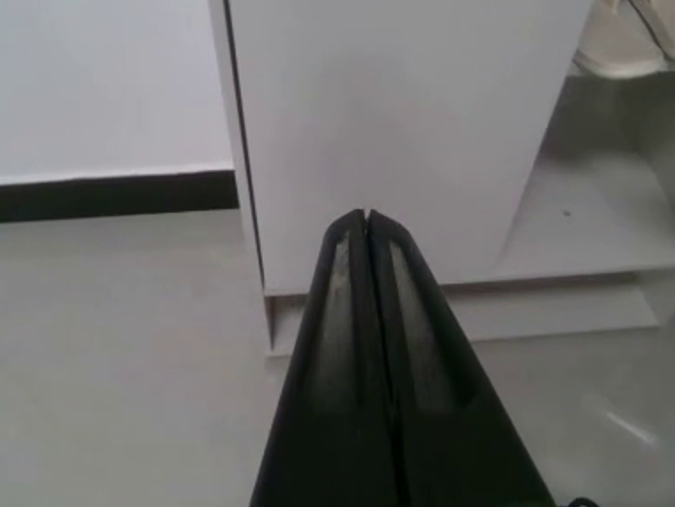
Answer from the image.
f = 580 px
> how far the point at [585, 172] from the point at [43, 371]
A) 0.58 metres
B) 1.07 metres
A)
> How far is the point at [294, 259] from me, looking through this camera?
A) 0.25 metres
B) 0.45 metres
B)
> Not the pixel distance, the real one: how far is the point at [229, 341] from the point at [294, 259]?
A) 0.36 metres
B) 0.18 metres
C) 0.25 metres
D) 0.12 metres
B)
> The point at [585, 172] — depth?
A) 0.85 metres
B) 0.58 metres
B)
